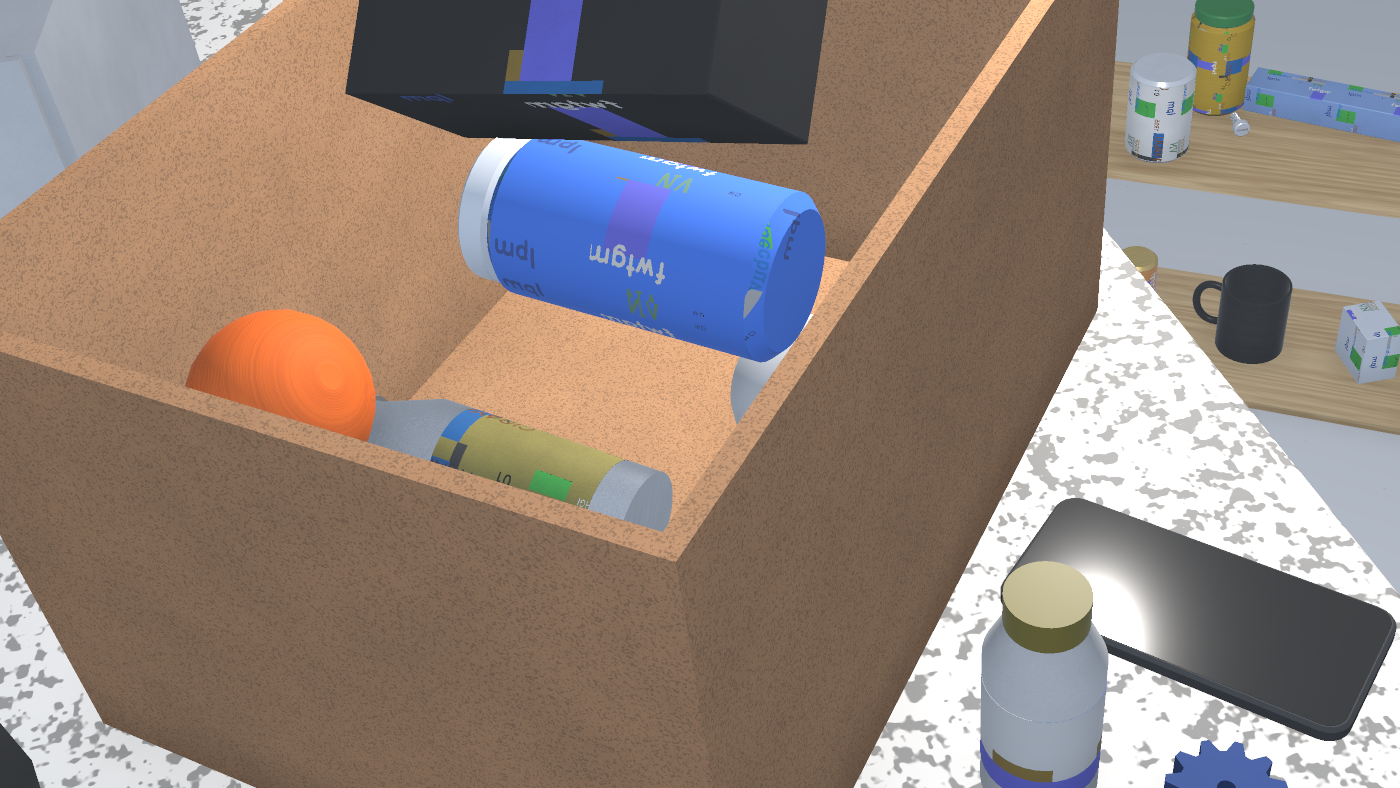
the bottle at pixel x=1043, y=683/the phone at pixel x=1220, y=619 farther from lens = phone
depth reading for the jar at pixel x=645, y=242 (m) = 0.678
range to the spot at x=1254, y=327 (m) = 2.122
